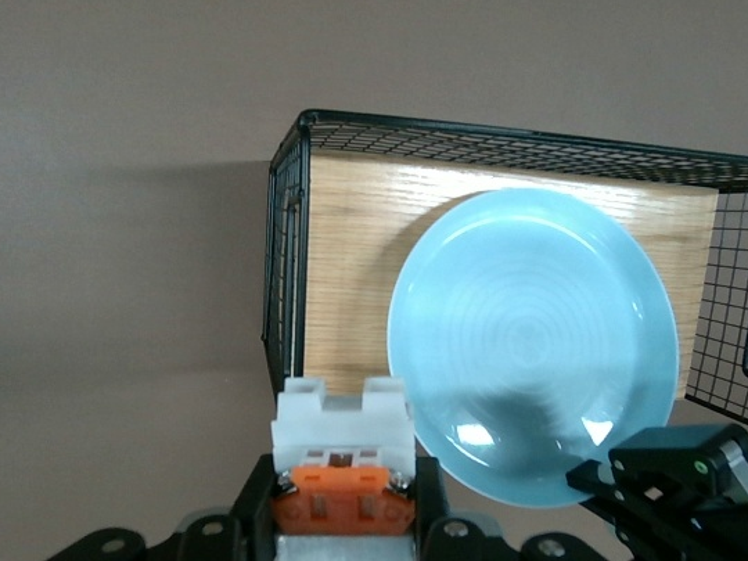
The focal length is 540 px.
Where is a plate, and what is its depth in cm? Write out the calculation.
Location: (532, 341)
Endpoints: (423, 444), (633, 241)
Span in pixels = √((633 - 423)² + (444 - 241)²) = 292 px
True span ≈ 18.3 cm
Distance from the camera = focal length · true span / span in pixels = 540 · 18.3 / 292 = 33.8 cm
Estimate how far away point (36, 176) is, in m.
0.409
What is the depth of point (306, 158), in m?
0.213
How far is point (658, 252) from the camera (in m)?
0.366
